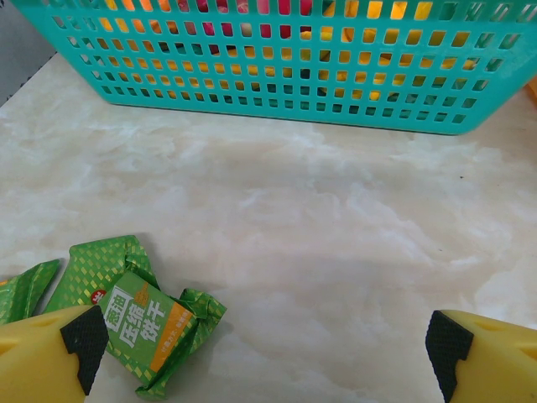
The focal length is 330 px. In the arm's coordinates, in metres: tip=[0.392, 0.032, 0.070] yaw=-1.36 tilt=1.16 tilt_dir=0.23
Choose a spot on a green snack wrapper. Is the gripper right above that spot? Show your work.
Green snack wrapper: at (138, 327)
Where the gripper would land: (268, 376)
Gap right in the image: about -0.054 m
Gap up in the image: about 0.014 m
Image right, in the arm's axes = (cos(yaw), sin(yaw)) = (cos(-1.36), sin(-1.36)) = (0.209, -0.978)
Image up, in the arm's axes = (-sin(yaw), cos(yaw)) = (0.978, 0.209)
Move = gap right * image right + gap up * image up = -0.054 * (0.209, -0.978) + 0.014 * (0.978, 0.209) = (0.002, 0.056) m
New position = tip + move = (0.392, 0.032) + (0.002, 0.056) = (0.394, 0.088) m
Length of the move = sqrt(0.002^2 + 0.056^2) = 0.056 m
Lined up (within 0.02 m)? 0.056 >= 0.02, so no
